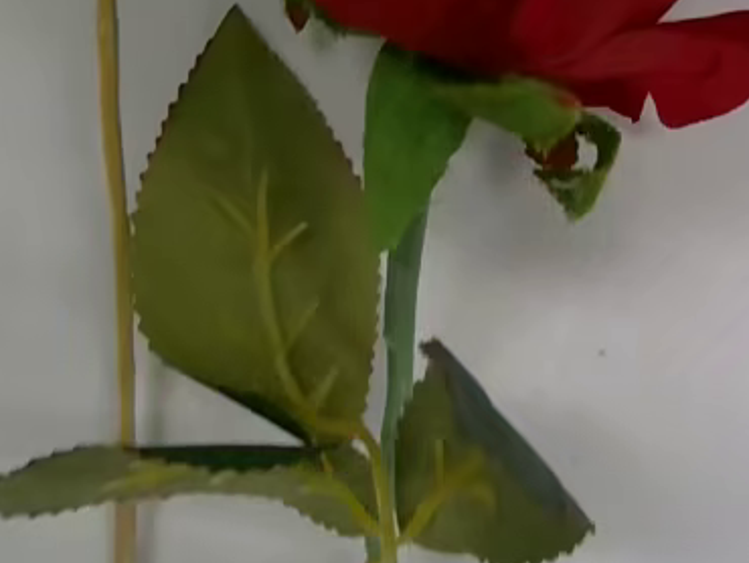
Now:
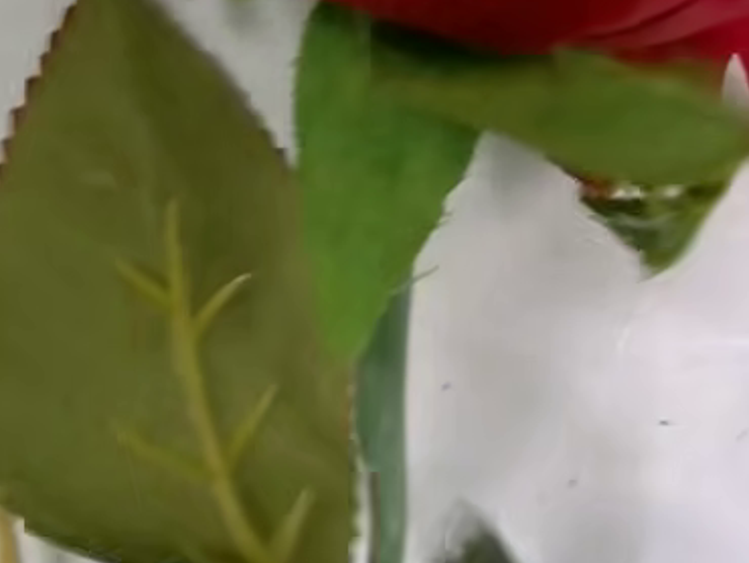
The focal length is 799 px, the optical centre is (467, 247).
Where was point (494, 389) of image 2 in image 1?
[482, 323]
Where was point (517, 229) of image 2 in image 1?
[503, 207]
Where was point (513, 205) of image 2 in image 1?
[502, 189]
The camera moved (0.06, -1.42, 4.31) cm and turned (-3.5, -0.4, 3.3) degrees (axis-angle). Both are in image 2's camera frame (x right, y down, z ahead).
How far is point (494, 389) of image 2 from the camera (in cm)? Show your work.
Match in image 1: (482, 323)
Lens distortion: small
With the camera's turn undone = (482, 323) rotated by (3.5, 0.4, -3.3) degrees = (490, 273)
Parallax in y = 273 - 389 = -116 px
Pixels from centre = 273 - 247 = 26 px
Depth = (focal length * move down - pixels from centre * move ahead) / parallax = (799 * (-1.42) - 26 * 4.31) / (-116) = (-1134.58 - 112.06) / (-116) = -1246.64 / (-116) = 10.7 cm
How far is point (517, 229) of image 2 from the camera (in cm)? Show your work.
Match in image 1: (503, 207)
Lens distortion: small
With the camera's turn undone = (503, 207) rotated by (3.5, 0.4, -3.3) degrees = (505, 156)
Parallax in y = 156 - 229 = -73 px
Pixels from centre = 156 - 247 = -91 px
Depth = (focal length * move down - pixels from centre * move ahead) / parallax = (799 * (-1.42) - (-91) * 4.31) / (-73) = (-1134.58 - (-392.21)) / (-73) = -742.37 / (-73) = 10.2 cm
